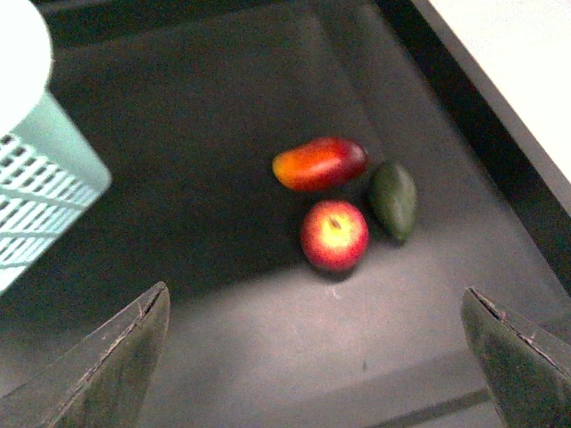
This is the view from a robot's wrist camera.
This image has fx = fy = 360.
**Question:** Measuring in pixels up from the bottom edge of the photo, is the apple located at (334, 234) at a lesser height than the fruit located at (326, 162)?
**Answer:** Yes

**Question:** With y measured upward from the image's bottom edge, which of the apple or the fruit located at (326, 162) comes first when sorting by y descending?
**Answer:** The fruit

